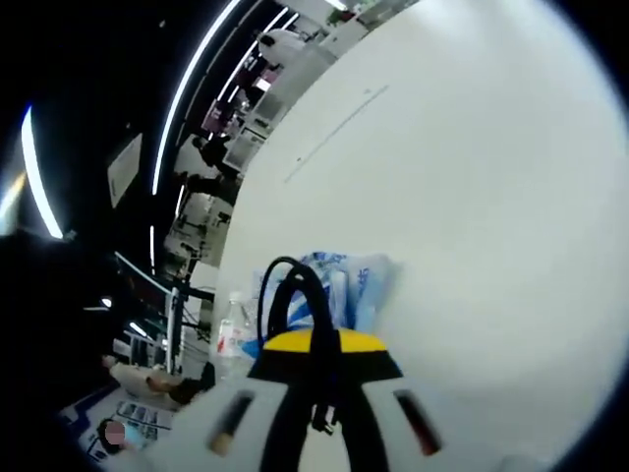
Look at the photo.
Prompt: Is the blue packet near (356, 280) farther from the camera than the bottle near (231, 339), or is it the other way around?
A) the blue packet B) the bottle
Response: B) the bottle

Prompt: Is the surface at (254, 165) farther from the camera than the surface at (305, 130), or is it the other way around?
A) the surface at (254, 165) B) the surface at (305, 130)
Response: A) the surface at (254, 165)

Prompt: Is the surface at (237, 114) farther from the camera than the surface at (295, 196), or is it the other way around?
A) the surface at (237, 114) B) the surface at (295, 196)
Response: A) the surface at (237, 114)

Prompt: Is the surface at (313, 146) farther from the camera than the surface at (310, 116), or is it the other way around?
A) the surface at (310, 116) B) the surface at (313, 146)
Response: A) the surface at (310, 116)

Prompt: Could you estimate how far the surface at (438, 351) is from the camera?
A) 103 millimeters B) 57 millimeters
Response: A) 103 millimeters

